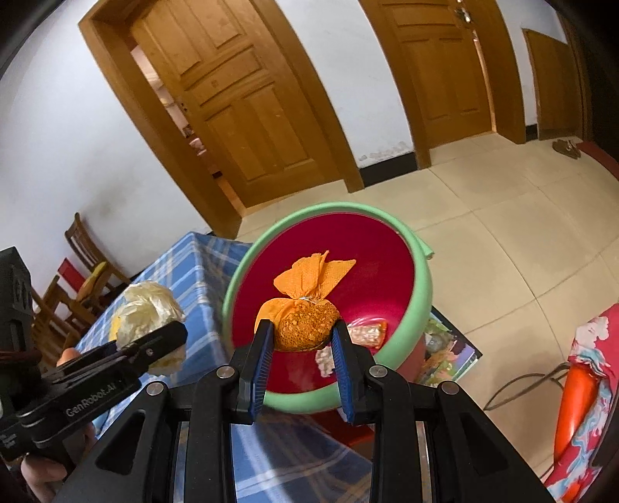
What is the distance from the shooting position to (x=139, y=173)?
1.14 m

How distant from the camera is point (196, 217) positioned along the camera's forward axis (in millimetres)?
1411

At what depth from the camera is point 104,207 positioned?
4.098 feet

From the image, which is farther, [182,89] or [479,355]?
[182,89]

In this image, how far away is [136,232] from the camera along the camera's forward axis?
1.44 meters

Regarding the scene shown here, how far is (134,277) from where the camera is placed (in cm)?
173.7

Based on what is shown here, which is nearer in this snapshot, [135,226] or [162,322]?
[162,322]

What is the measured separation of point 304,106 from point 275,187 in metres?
0.61

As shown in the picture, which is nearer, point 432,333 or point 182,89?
point 432,333

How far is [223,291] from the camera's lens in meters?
0.36

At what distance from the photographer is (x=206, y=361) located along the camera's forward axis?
20.3 centimetres

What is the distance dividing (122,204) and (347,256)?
1.66 meters

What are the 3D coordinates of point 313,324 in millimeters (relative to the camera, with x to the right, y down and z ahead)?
(4, 28, 113)

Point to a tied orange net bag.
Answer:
(305, 309)

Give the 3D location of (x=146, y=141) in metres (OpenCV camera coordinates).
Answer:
(-0.886, -0.697, 0.998)

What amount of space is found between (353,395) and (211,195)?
1.55m

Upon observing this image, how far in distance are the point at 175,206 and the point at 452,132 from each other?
6.328 ft

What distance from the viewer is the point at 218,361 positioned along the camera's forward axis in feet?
0.65
